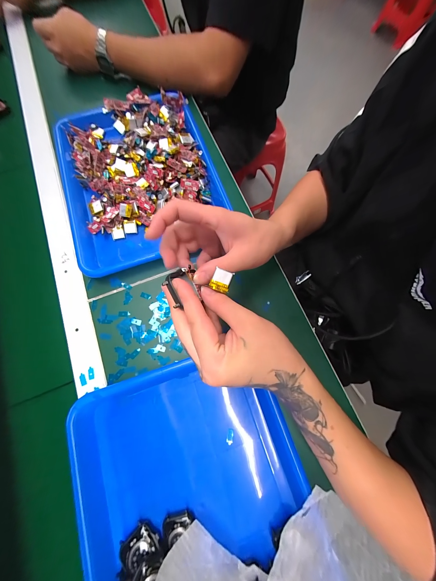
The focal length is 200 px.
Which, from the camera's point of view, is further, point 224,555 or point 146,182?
point 146,182

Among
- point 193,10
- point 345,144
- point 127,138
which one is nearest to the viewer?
point 345,144

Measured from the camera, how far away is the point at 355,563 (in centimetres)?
20.6

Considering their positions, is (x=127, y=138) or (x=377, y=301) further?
(x=127, y=138)

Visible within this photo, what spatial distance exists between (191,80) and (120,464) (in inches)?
26.02

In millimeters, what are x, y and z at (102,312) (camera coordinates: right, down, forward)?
(-175, 34, 307)

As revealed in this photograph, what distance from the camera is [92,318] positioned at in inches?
12.04

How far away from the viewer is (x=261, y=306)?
1.053 feet

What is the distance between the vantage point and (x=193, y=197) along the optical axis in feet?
1.084

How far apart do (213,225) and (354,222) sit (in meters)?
0.216

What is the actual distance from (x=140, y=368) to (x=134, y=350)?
27 millimetres

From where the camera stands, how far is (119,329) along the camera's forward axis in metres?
0.300

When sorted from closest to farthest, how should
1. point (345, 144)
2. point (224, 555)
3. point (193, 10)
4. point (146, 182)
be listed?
point (224, 555) → point (345, 144) → point (146, 182) → point (193, 10)

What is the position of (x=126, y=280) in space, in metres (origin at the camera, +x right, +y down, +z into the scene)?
(-0.146, -0.016, 0.321)

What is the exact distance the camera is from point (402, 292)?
24.7cm

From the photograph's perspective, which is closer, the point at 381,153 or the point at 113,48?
the point at 381,153

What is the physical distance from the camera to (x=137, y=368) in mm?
285

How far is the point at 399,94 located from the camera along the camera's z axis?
0.639ft

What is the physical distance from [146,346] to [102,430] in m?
0.113

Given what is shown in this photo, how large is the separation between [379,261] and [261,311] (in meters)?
0.169

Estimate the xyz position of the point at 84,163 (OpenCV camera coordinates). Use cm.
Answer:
(-21.8, -20.8, 32.9)

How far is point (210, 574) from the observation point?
0.660 feet

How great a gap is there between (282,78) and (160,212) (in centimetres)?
63.7
